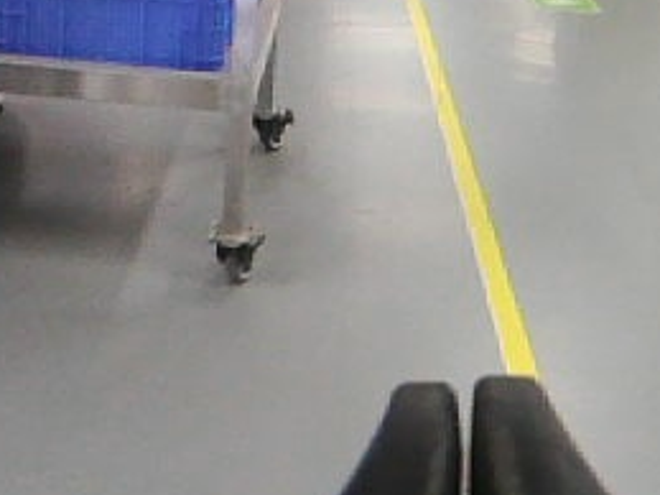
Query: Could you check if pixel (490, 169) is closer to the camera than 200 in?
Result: yes
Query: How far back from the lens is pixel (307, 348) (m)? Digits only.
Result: 2.115
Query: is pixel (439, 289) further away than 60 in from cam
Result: yes
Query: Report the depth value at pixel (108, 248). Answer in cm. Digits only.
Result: 241.5
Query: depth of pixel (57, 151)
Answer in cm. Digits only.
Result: 283.8
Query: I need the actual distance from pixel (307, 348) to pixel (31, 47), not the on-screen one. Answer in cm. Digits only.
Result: 69.6
